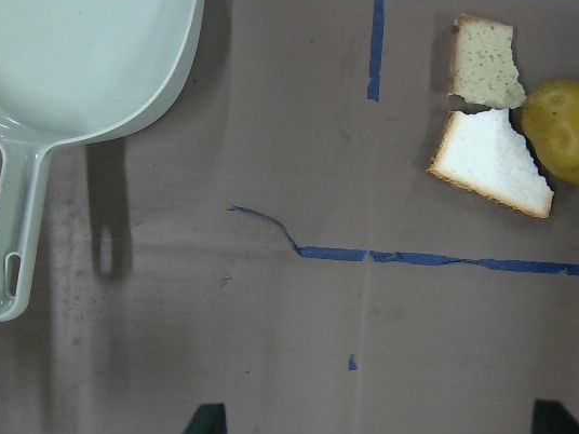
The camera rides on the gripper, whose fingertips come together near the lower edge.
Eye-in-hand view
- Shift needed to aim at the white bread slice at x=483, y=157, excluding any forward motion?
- 0.107 m right and 0.092 m up
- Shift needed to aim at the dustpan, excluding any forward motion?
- 0.222 m left and 0.184 m up
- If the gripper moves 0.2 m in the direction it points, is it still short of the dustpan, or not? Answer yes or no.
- yes
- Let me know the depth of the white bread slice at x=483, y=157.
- 0.421 m
